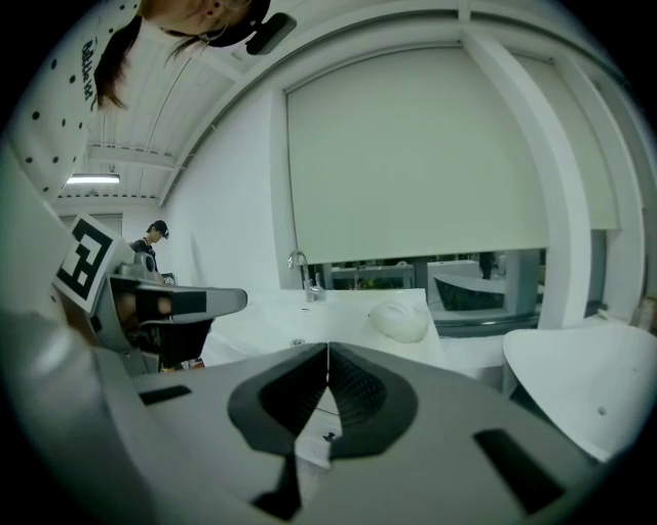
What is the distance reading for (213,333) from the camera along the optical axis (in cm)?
40.1

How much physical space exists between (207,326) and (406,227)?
833 mm

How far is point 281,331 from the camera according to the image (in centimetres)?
56.5

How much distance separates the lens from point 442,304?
128.9cm

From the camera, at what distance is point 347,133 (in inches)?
31.07

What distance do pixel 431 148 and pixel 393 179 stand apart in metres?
0.278

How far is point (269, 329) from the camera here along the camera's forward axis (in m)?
0.576

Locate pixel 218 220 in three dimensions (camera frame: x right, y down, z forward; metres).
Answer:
(-0.995, -0.372, 1.162)

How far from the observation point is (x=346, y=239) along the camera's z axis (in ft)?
2.894

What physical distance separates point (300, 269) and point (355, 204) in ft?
1.884

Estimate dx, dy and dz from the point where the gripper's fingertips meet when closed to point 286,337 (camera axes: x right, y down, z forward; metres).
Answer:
(-0.158, 0.225, 0.425)

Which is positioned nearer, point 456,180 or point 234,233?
point 456,180

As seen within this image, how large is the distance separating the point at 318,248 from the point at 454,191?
0.819m

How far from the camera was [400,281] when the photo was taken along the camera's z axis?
1329 millimetres

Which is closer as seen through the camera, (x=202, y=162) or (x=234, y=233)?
(x=234, y=233)

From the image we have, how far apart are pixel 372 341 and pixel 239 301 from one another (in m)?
0.352

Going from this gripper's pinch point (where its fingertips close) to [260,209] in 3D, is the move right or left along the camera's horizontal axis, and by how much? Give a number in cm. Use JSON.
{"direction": "left", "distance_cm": 44.9}

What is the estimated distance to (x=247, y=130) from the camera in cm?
92.9

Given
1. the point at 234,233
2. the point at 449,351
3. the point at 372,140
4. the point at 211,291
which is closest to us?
the point at 211,291

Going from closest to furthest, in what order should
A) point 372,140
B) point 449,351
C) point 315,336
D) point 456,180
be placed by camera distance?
point 315,336 < point 456,180 < point 449,351 < point 372,140

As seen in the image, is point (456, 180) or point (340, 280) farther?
point (340, 280)

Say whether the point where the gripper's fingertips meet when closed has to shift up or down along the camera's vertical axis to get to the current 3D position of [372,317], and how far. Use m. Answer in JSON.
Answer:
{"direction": "down", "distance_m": 0.113}

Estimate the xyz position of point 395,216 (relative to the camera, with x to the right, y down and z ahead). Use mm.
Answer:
(334, -240, 751)

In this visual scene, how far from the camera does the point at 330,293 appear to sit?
761 millimetres

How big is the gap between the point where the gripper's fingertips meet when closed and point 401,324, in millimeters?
325

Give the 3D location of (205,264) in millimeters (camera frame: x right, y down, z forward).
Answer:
(-1306, 9, 1356)

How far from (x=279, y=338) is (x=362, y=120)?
4.044ft
